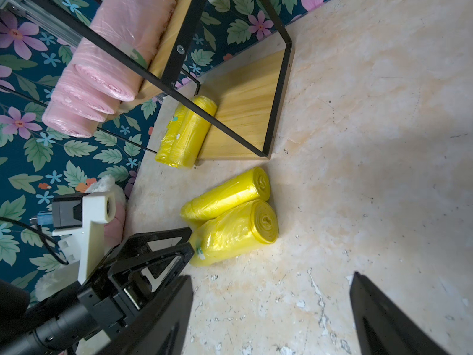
Input: If the pink roll at <58, 117>'s image x-coordinate (increasing rightward) were mistakenly reported using the shelved yellow roll at <174, 124>'s, would the value be too small or too large?
A. too large B. too small
Output: A
Input: A list sorted from nearest to farthest from the camera puts the pink roll at <58, 117> before the shelved yellow roll at <174, 124>. Is that order correct or wrong?
A. wrong B. correct
Output: B
Input: To swap the pink roll at <58, 117> and the shelved yellow roll at <174, 124>, which way should someone at the camera slide the pink roll at <58, 117>, left or right?
A. left B. right
Output: B
